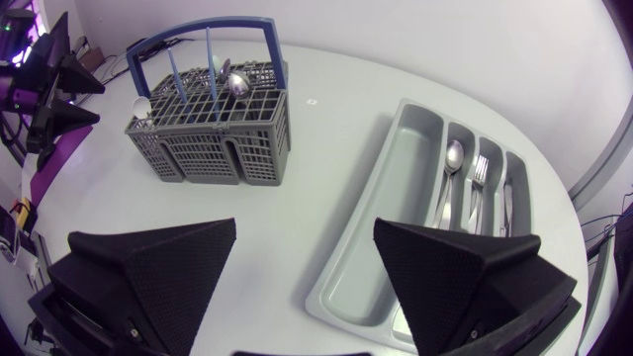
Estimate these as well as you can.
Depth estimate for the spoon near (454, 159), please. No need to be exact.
It's 32 centimeters away.
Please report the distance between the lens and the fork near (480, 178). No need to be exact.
30 centimeters, roughly.
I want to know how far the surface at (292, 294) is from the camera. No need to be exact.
23 centimeters from the camera.
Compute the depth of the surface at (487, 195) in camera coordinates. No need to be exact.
29 centimeters.
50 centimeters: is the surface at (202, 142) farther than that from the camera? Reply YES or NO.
NO
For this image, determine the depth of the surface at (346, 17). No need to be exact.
About 51 centimeters from the camera.
